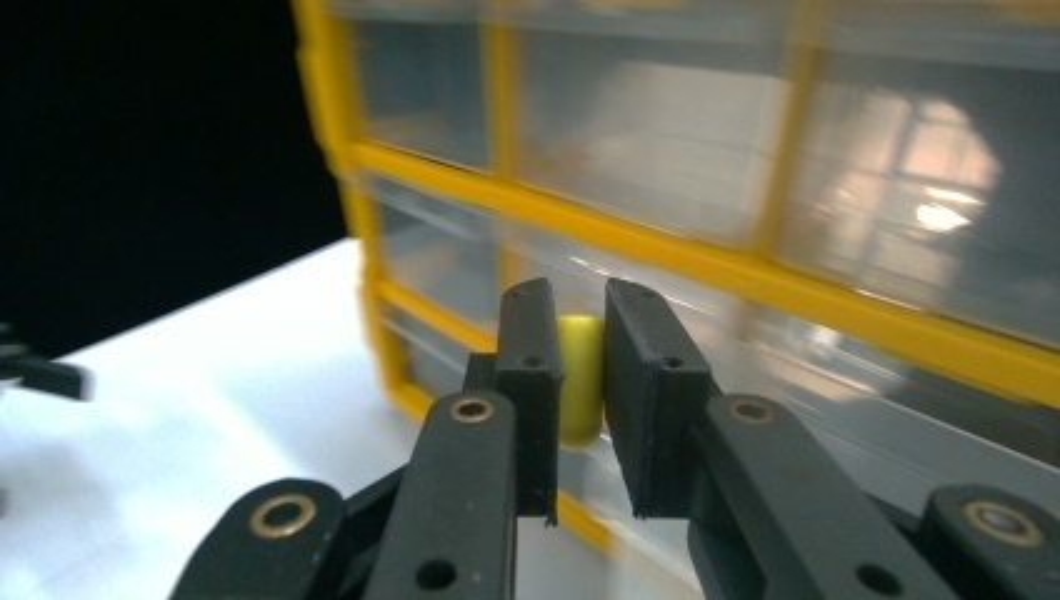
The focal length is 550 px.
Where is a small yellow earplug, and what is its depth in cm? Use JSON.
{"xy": [578, 328], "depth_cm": 10.7}
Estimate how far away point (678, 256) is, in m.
0.202
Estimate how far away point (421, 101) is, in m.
0.275
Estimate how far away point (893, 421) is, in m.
0.179
